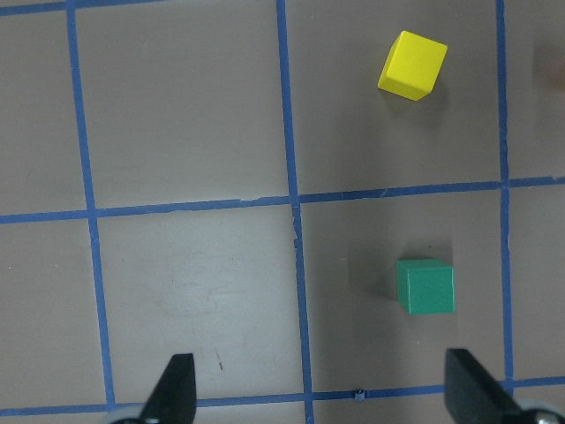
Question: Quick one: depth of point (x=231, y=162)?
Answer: 47.2 cm

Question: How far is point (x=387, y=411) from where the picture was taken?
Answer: 49.1 cm

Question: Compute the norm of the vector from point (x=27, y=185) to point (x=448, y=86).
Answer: 49.9 cm

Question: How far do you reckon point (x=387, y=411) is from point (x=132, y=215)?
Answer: 38.2 cm

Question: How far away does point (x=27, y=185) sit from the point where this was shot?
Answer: 47.9 cm

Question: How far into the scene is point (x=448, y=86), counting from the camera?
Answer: 46.1 cm

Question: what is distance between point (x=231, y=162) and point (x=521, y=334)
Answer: 39.4 cm

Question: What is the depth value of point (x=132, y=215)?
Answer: 47.9 cm

